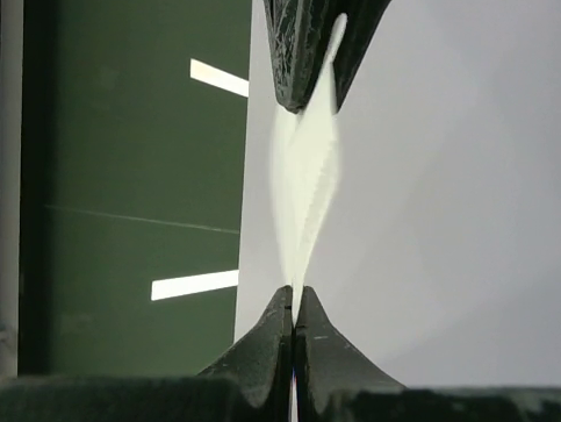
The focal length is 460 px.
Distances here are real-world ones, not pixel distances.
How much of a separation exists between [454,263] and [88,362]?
224.0 cm

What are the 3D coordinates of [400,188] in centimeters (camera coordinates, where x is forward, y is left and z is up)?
(71.3, -18.9, 3.4)

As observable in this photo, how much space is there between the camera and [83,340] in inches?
94.22

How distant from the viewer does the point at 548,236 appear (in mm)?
594

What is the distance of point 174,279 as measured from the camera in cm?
204.5

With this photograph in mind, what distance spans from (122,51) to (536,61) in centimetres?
199.9

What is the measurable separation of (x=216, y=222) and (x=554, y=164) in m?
1.47

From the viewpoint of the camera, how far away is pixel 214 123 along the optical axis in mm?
1913

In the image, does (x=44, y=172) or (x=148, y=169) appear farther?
(x=44, y=172)

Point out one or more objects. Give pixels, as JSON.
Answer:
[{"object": "filter", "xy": [307, 190]}]

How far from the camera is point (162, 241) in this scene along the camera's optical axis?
207.9 centimetres

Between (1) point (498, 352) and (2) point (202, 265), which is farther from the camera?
(2) point (202, 265)

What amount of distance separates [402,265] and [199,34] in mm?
1574

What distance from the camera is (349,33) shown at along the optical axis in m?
0.10

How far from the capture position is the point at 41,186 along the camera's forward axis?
2560 millimetres

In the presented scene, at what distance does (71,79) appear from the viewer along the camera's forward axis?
94.67 inches

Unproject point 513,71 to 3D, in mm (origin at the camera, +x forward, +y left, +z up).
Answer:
(619, -321, 192)
